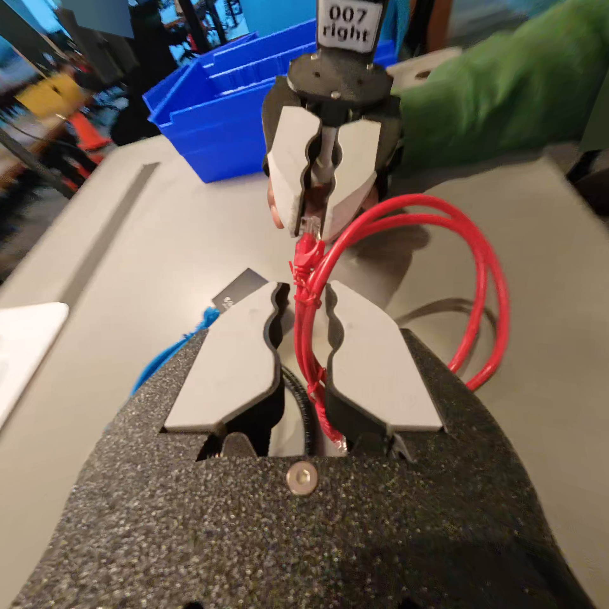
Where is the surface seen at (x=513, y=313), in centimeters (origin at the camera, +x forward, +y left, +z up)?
(19.3, -15.8, -0.7)

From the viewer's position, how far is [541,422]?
15.6 cm

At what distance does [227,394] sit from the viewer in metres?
0.07

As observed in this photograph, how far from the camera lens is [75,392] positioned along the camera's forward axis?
26.4 cm

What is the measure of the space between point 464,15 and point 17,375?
422.9 cm

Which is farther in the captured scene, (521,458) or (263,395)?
(521,458)

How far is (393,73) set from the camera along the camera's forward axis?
1.476 feet

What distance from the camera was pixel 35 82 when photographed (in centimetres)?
338.4

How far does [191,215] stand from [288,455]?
34.9 centimetres

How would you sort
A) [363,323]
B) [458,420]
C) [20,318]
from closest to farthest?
1. [458,420]
2. [363,323]
3. [20,318]

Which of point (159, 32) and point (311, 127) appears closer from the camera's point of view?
point (311, 127)

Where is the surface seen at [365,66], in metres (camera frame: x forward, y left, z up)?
(0.181, -0.043, 0.169)

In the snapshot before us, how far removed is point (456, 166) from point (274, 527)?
1.195ft

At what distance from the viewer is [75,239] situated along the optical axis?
437 millimetres

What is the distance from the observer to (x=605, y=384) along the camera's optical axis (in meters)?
0.16

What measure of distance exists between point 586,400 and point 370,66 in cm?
26.0

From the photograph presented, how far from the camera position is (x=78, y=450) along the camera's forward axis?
0.23m
